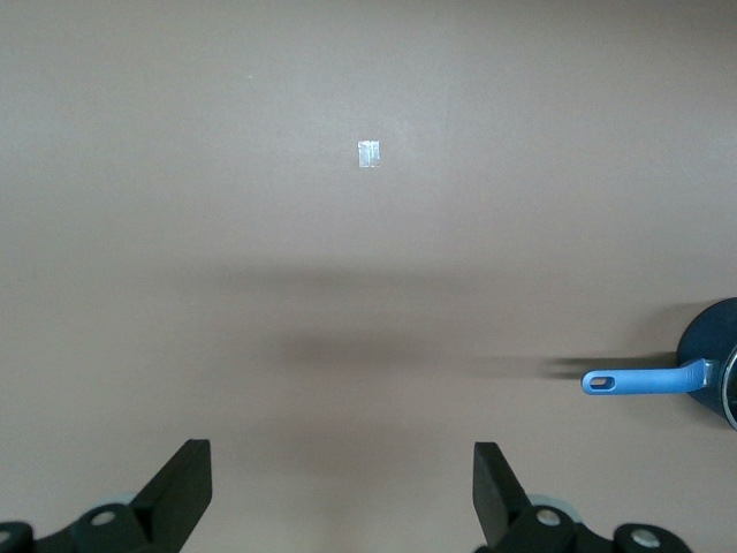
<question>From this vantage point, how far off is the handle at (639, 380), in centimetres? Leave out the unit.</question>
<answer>50</answer>
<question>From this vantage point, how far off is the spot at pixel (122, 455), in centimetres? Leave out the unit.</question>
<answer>59</answer>
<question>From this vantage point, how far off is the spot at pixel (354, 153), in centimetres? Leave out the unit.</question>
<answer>52</answer>
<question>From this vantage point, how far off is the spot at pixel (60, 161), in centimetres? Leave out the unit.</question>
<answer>52</answer>
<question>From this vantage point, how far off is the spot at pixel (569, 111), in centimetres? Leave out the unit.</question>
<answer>52</answer>
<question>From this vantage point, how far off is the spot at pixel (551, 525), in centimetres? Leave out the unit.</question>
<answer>10</answer>
